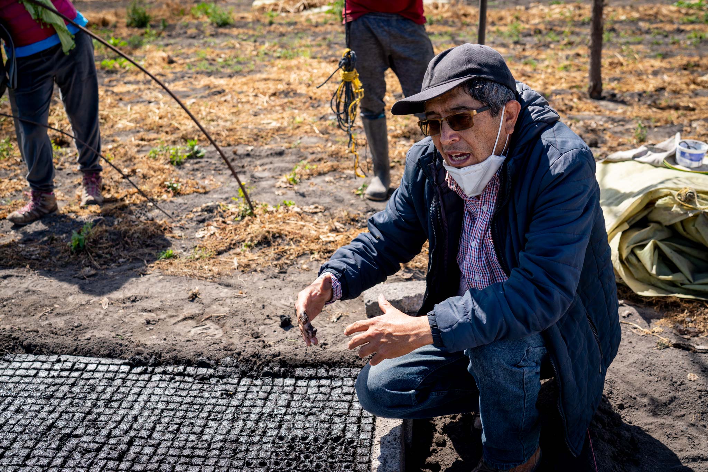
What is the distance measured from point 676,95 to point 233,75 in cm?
597

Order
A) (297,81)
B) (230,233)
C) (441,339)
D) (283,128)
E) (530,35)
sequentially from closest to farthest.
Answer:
(441,339), (230,233), (283,128), (297,81), (530,35)

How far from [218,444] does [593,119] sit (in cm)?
538

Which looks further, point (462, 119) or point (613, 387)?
point (613, 387)

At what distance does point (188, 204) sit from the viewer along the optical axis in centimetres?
513

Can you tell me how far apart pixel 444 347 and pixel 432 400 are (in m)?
0.41

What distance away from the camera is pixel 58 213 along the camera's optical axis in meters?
5.03

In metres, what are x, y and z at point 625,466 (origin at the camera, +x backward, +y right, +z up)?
(-2.53, 1.18, -1.01)

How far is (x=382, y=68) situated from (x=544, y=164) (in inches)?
112

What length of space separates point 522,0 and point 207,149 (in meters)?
9.40

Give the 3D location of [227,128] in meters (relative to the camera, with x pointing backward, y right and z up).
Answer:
(-6.72, -1.46, 1.24)

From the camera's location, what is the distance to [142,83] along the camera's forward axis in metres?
8.52

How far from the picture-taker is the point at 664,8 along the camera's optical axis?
1117 centimetres

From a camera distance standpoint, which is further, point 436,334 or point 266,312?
point 266,312

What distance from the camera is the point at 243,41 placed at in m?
10.6

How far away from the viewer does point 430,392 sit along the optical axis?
2.42m

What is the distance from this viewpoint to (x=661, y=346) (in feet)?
10.6

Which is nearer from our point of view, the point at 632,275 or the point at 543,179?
the point at 543,179

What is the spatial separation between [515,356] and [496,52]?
3.70 feet

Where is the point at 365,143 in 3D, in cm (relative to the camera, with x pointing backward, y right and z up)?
(-616, 12, 98)

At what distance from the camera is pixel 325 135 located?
21.3 feet

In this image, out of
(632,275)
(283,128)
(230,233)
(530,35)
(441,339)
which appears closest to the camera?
(441,339)

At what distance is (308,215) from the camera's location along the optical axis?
15.9 ft
